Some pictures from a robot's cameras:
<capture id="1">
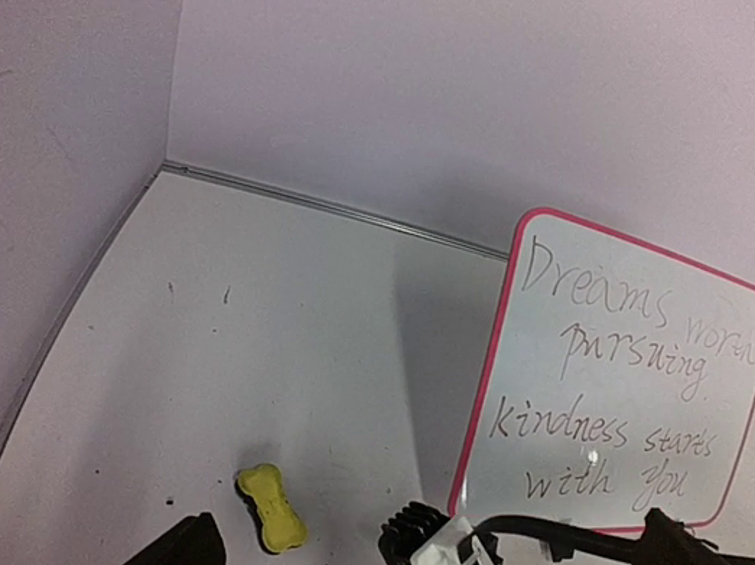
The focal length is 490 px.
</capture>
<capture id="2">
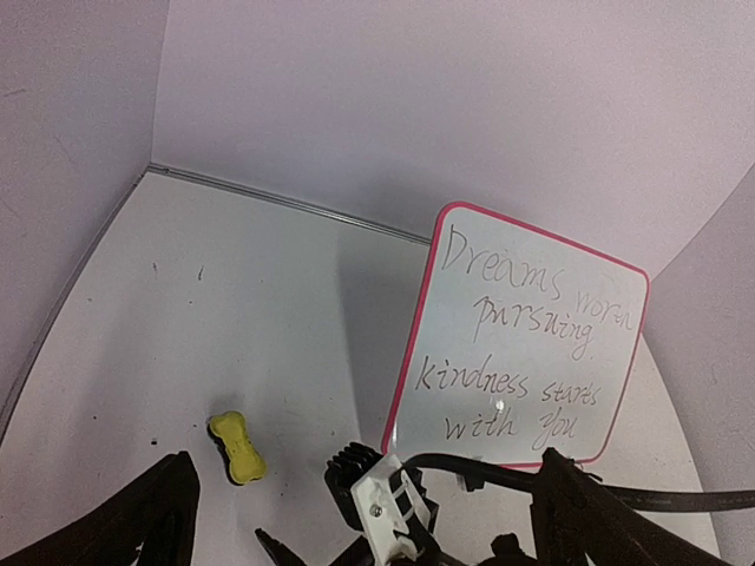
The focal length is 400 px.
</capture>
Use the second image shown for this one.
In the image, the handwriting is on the right.
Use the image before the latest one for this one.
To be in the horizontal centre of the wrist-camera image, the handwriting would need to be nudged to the left.
